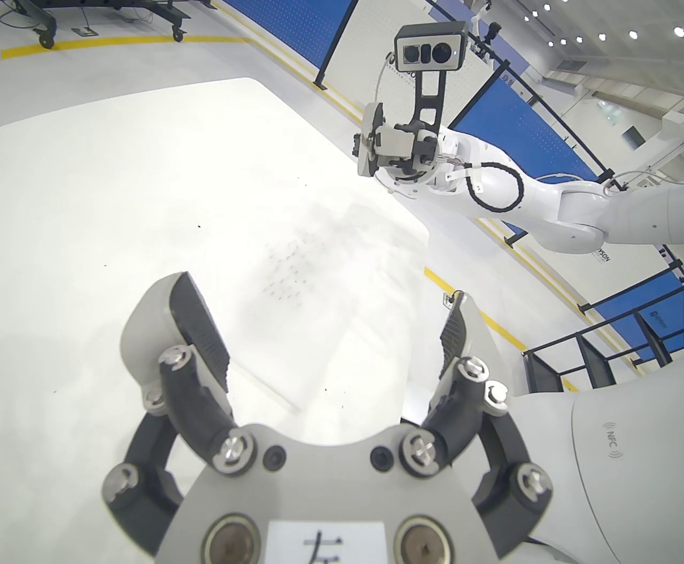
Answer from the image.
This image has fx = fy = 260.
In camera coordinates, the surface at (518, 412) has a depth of 32.2 centimetres.
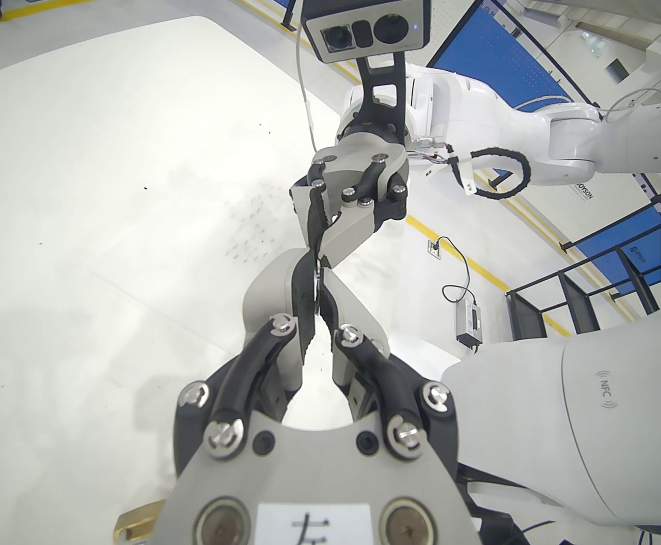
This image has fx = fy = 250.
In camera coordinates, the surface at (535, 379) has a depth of 27.0 centimetres.
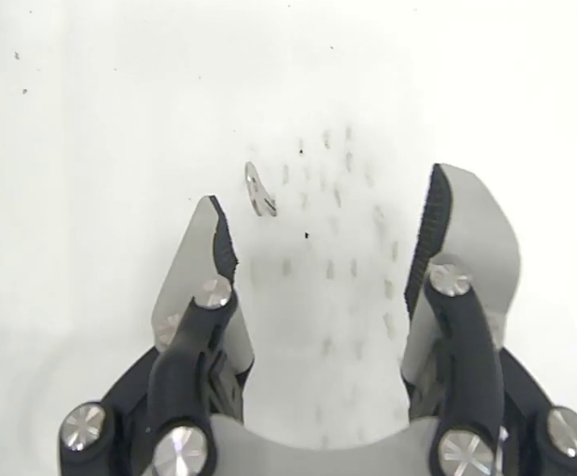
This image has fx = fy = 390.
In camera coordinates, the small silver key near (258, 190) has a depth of 15.8 centimetres.
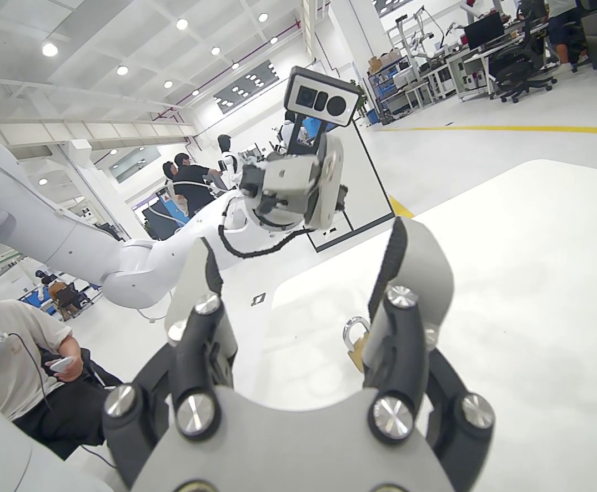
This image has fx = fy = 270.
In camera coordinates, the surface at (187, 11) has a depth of 408.5 centimetres.
